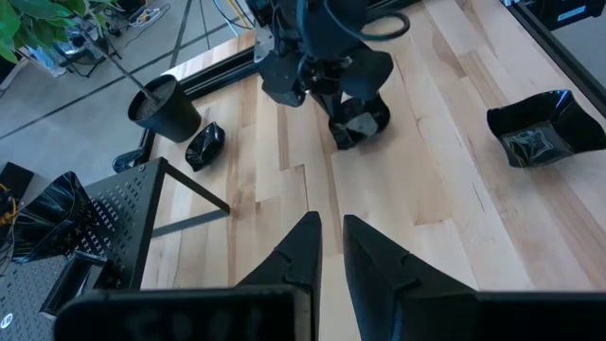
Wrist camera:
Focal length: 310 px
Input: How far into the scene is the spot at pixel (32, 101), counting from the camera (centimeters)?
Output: 379.6
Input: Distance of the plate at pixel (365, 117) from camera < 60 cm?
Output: yes
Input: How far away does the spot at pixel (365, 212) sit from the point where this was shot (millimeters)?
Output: 397
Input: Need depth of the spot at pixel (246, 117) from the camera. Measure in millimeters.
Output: 596
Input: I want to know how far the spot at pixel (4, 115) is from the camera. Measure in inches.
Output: 154.6
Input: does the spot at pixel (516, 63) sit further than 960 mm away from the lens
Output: no
